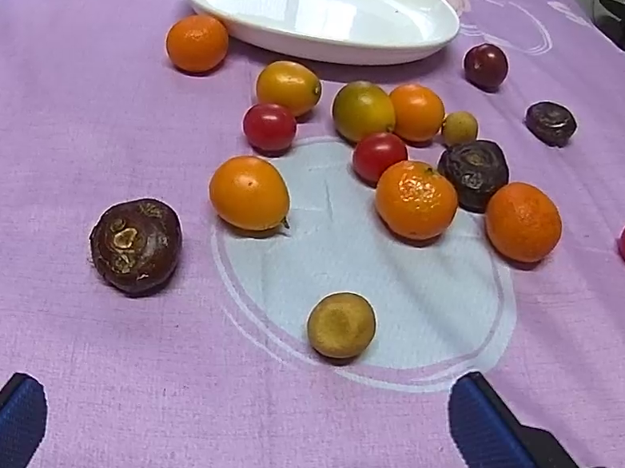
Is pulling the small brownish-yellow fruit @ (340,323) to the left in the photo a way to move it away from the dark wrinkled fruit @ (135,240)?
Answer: no
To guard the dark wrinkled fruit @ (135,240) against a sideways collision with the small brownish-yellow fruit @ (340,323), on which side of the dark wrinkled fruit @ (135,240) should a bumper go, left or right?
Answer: right
